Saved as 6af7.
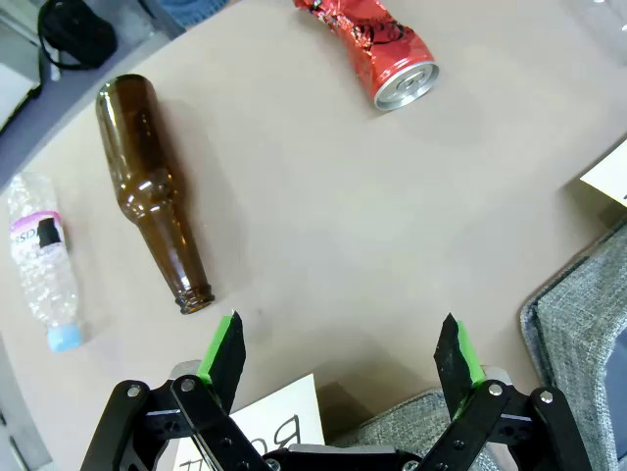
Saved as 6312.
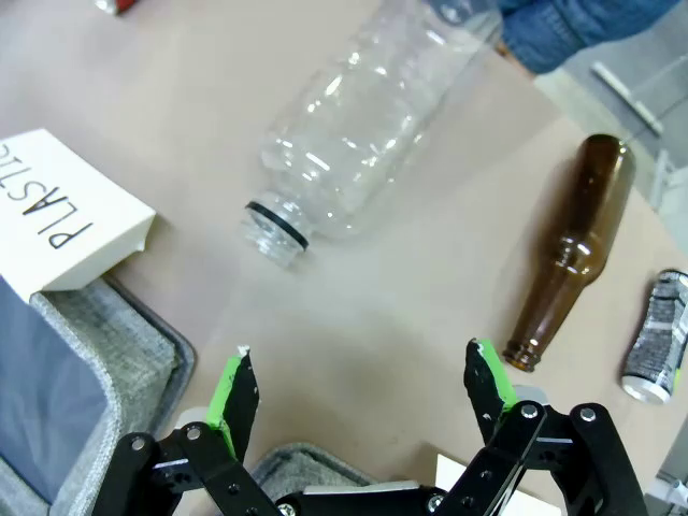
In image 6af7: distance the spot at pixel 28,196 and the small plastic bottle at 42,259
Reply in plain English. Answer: From the spot at pixel 28,196 to the small plastic bottle at 42,259 it is 2.7 in.
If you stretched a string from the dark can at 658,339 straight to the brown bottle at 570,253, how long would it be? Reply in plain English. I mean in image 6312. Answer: A string stretched from the dark can at 658,339 to the brown bottle at 570,253 would measure 5.3 in.
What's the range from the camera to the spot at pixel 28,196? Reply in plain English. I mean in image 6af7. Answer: The camera is separated from the spot at pixel 28,196 by 10.1 in.
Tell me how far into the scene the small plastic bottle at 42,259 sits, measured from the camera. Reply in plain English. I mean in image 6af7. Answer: In camera coordinates, the small plastic bottle at 42,259 has a depth of 9.6 in.
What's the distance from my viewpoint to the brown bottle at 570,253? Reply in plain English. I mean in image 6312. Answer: The brown bottle at 570,253 has a depth from the camera of 9.2 in.
